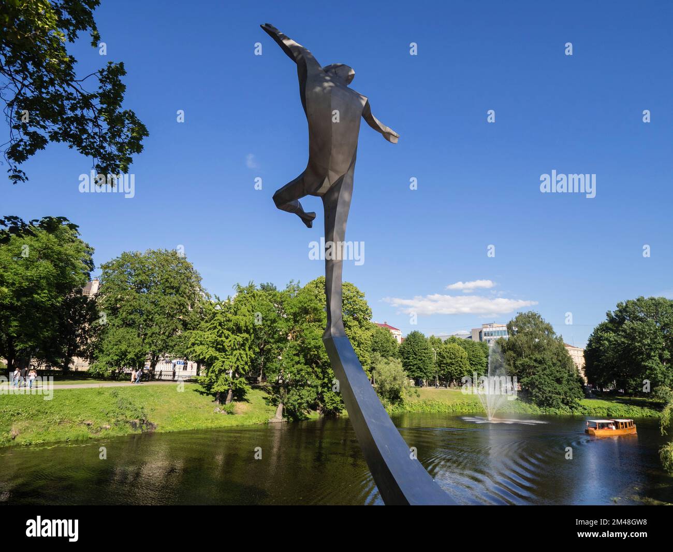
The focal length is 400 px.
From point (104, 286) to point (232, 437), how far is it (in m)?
19.7

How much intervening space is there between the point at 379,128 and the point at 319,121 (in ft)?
5.28

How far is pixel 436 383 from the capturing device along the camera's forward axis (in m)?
70.9

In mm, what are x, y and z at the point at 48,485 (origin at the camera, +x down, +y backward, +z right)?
(7277, -13969, -10024)

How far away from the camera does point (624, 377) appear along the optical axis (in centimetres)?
5472

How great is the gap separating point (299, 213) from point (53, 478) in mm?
14428

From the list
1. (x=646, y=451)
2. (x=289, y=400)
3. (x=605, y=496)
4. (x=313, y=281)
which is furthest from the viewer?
(x=313, y=281)

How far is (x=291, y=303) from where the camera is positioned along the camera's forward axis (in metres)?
32.4

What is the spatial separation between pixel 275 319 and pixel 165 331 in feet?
32.8

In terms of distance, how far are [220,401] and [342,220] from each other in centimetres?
2835

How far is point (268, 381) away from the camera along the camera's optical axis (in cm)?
3369

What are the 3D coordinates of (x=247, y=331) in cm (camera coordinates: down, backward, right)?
(458, -3288, -731)

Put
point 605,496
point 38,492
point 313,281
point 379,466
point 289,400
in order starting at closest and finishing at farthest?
point 379,466, point 38,492, point 605,496, point 289,400, point 313,281

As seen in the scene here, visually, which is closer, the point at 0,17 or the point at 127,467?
the point at 0,17

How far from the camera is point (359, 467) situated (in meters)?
19.0

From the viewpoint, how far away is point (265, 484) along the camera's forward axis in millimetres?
15555

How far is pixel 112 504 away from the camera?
40.2 ft

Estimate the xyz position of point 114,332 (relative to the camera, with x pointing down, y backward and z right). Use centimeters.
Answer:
(458, -3259, -1801)

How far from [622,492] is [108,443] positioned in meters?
24.3

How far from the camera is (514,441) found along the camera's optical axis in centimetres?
2753

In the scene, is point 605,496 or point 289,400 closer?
point 605,496

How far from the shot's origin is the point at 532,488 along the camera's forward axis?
54.5 ft

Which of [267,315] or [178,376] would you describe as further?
[178,376]
